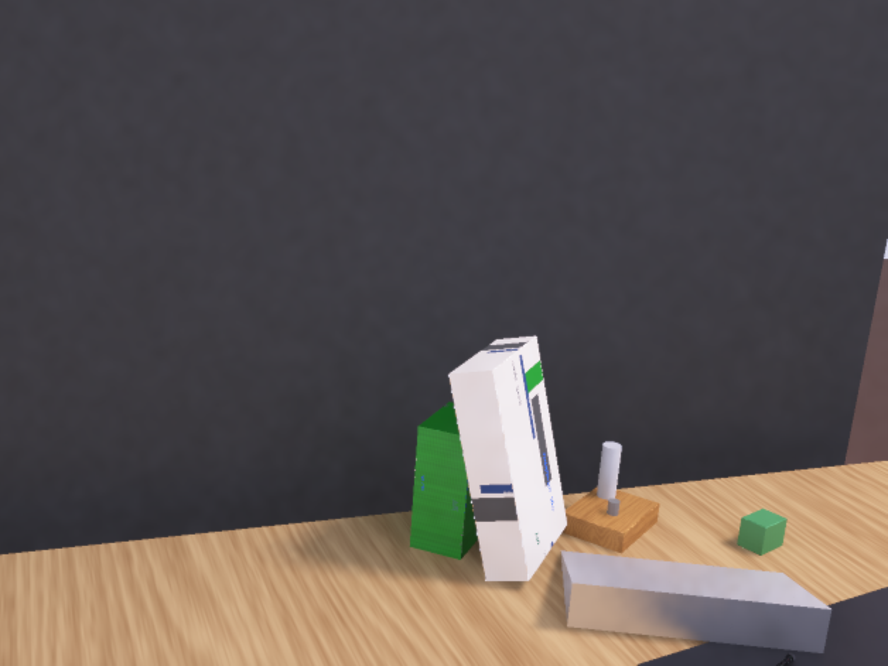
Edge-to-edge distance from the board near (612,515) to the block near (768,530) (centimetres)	6 cm
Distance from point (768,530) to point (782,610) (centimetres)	13 cm
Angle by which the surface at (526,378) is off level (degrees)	75°
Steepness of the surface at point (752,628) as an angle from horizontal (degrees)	90°
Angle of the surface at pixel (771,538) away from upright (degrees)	1°
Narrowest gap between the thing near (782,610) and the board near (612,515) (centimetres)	1 cm
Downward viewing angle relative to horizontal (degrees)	16°
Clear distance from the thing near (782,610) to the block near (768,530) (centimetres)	3 cm
